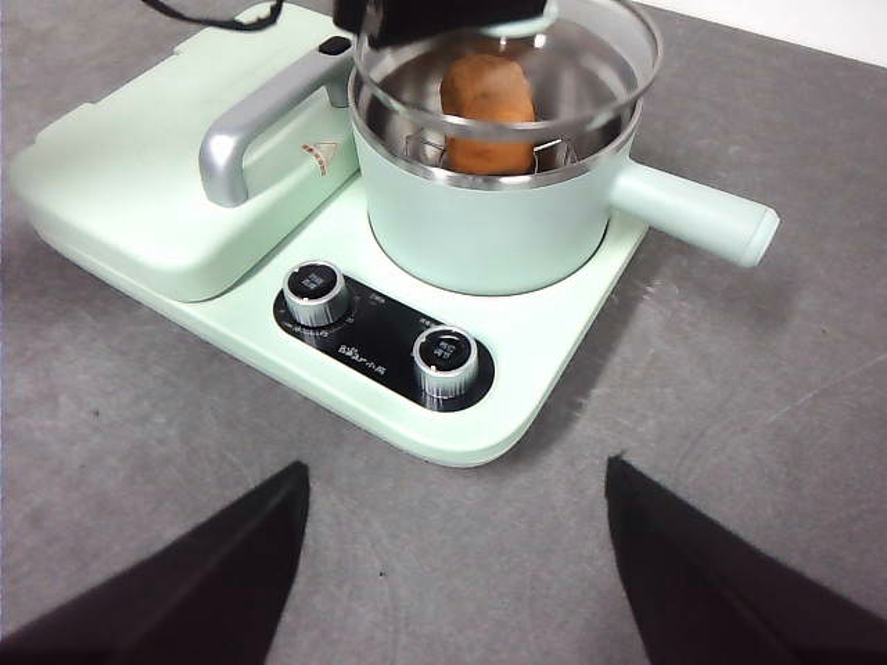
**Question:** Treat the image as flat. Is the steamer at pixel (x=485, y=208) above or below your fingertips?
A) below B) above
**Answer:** B

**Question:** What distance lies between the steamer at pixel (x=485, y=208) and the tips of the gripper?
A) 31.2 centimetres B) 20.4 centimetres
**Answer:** B

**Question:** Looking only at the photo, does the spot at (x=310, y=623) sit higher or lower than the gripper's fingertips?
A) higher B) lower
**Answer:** B

